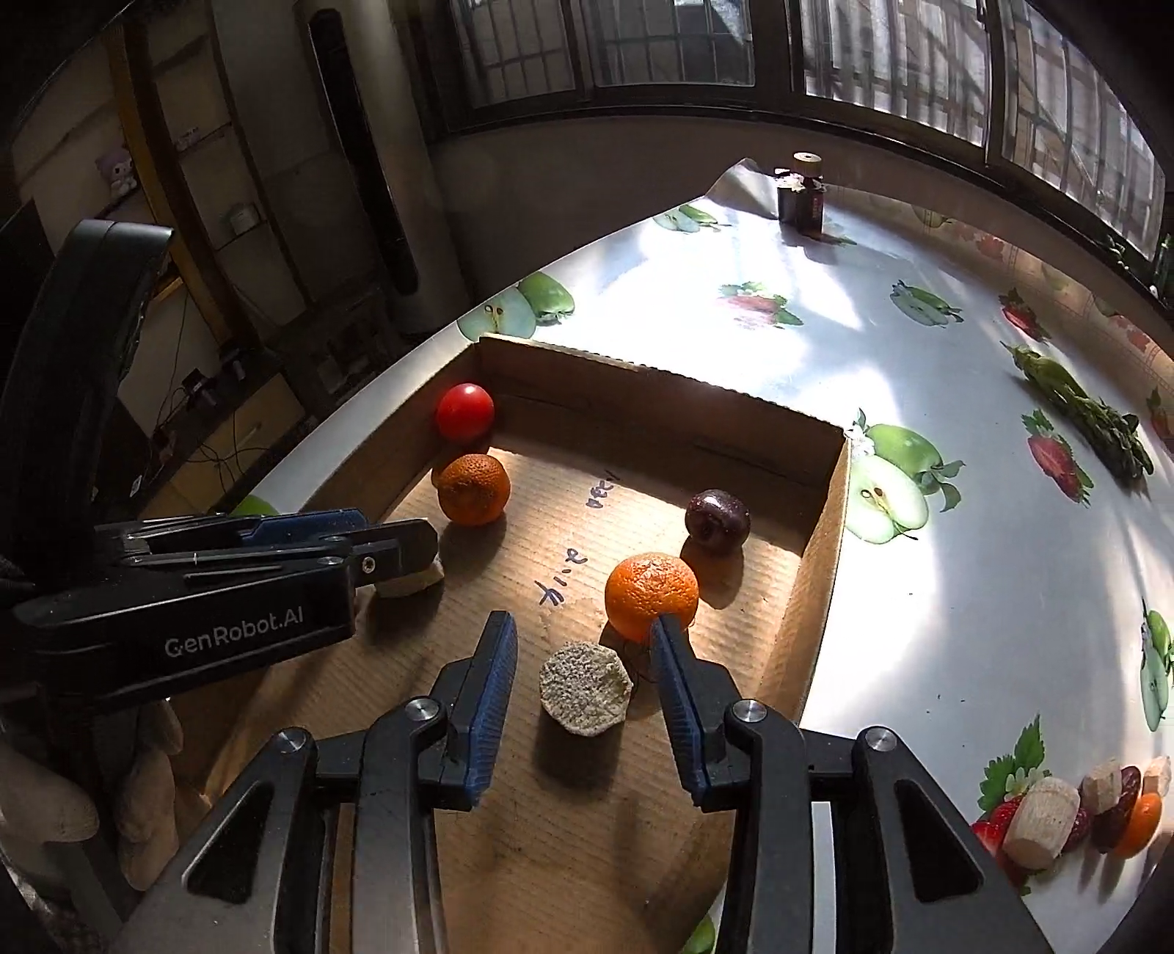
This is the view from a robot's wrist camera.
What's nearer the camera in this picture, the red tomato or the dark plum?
dark plum
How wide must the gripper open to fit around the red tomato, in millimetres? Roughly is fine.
34
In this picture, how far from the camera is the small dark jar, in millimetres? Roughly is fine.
376
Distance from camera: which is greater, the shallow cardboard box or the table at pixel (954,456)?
table
